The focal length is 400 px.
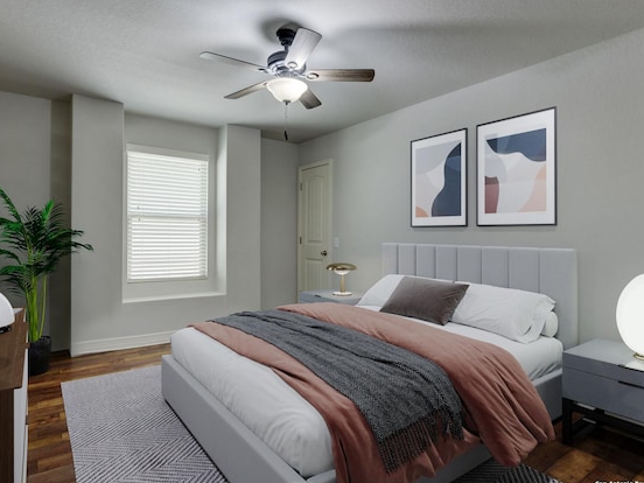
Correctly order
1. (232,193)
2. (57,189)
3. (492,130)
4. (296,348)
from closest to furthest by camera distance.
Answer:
(296,348) → (492,130) → (57,189) → (232,193)

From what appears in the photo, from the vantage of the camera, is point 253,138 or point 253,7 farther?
point 253,138

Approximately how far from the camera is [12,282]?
385 cm

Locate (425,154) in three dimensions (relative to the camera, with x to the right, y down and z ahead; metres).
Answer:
(1.02, -0.86, 3.96)

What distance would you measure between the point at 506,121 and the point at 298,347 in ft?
8.27

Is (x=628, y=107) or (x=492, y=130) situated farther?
(x=492, y=130)

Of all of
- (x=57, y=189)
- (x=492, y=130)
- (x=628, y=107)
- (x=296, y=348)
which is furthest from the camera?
(x=57, y=189)

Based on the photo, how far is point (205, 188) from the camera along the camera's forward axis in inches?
200

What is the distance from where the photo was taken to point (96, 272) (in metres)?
4.10

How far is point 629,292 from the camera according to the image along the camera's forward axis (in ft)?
7.74

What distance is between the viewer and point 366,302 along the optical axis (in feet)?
12.4

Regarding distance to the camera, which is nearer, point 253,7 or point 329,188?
point 253,7

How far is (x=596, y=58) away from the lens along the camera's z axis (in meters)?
2.77

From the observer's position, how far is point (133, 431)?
2505mm

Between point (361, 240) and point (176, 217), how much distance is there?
225 centimetres

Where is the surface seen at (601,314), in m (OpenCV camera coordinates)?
(1.93, 0.50, 2.78)

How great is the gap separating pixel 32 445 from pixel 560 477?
292 centimetres

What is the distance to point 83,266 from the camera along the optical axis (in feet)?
13.2

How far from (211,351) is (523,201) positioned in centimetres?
259

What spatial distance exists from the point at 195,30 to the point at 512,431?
116 inches

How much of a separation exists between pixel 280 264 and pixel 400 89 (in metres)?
3.00

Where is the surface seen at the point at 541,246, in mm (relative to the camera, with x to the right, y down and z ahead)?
(1697, 41, 3100)

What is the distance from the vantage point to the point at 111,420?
8.67ft
